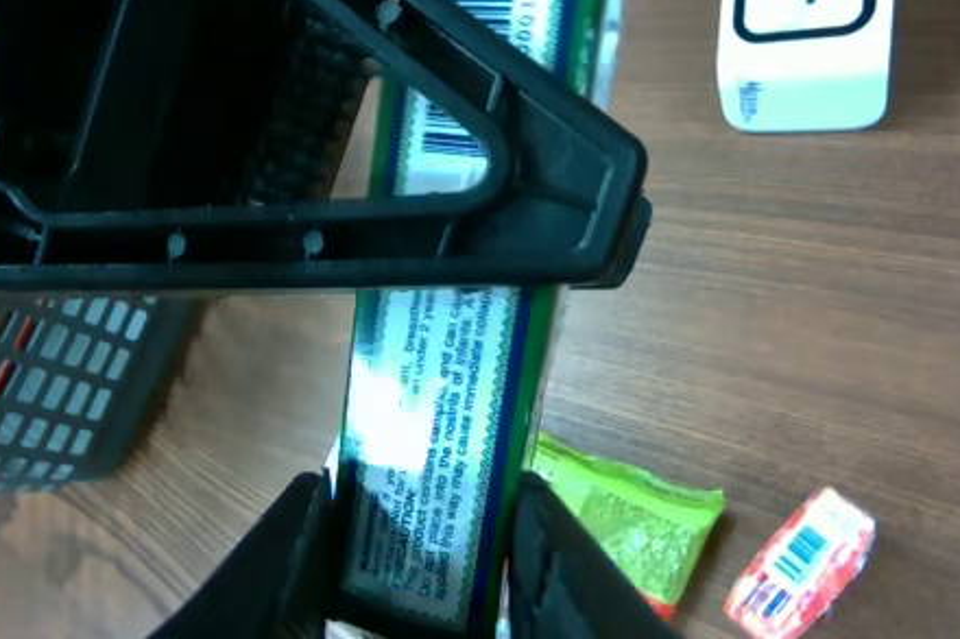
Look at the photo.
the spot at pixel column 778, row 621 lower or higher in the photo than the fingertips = lower
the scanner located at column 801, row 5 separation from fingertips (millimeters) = 415
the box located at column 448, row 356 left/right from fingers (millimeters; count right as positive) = 4
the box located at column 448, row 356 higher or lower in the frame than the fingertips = higher
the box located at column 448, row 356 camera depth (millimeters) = 85
